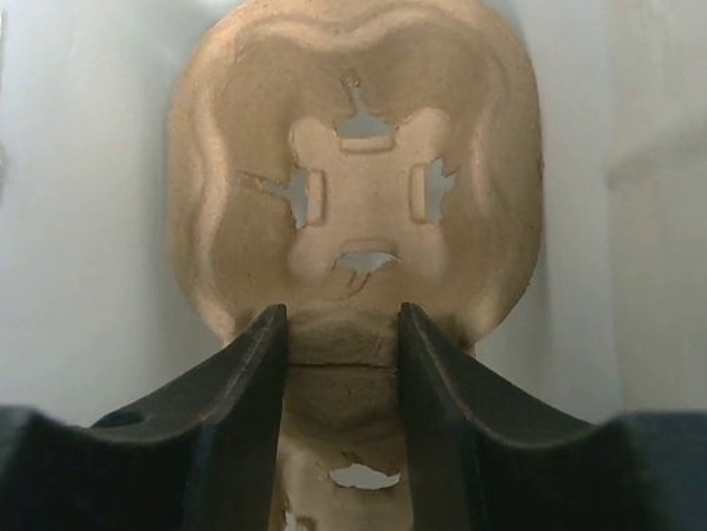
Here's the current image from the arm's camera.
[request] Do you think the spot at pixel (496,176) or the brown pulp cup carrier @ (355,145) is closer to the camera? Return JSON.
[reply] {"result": "spot at pixel (496,176)"}
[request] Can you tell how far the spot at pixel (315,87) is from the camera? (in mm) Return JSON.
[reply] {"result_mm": 171}
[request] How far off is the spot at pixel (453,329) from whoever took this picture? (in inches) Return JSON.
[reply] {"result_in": 5.8}
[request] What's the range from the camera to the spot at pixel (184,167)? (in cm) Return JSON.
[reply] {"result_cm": 15.9}
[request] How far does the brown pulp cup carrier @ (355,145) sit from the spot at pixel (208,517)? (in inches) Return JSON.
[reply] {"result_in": 5.3}
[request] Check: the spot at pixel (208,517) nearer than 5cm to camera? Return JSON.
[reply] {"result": false}
